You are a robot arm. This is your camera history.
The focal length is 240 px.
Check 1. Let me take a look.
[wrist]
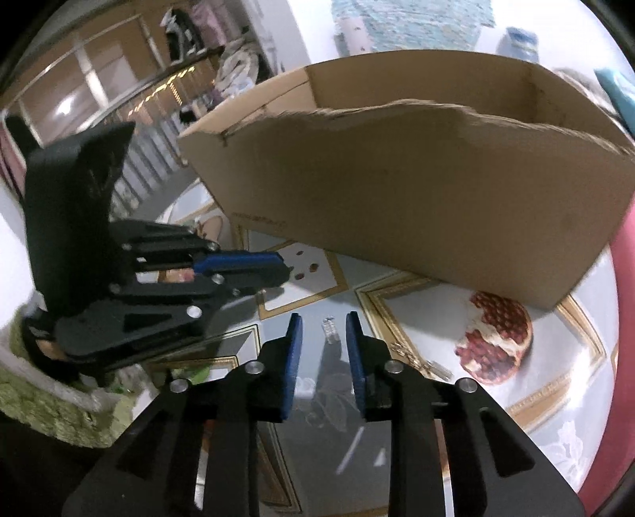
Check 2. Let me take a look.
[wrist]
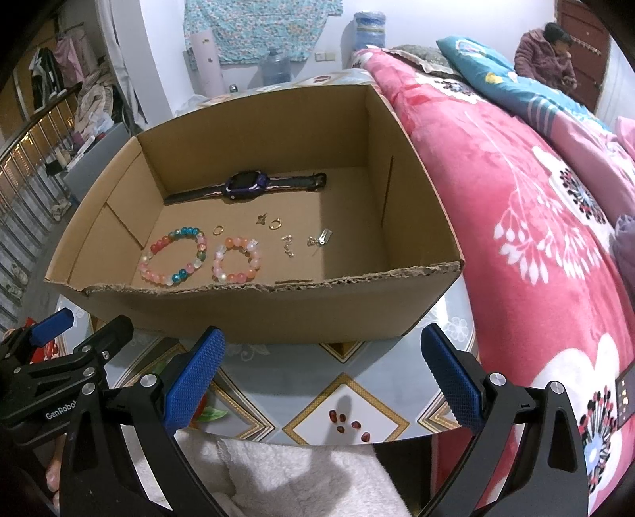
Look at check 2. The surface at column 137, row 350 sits 17.3 centimeters from the camera.
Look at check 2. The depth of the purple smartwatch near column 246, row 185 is 25.6 centimeters.
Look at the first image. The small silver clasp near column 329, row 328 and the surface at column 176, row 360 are 13.5 centimeters apart.
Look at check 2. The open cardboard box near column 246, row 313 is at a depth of 11.0 centimeters.
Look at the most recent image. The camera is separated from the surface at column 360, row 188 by 25.2 centimeters.
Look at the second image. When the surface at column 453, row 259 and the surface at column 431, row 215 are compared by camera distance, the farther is the surface at column 431, row 215.
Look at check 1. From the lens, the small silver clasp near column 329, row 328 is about 14.6 centimeters away.
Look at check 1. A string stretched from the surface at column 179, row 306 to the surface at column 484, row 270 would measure 16.2 centimeters.
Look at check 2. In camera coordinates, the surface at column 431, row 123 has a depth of 30.4 centimeters.
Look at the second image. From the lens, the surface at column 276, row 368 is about 16.8 centimeters away.
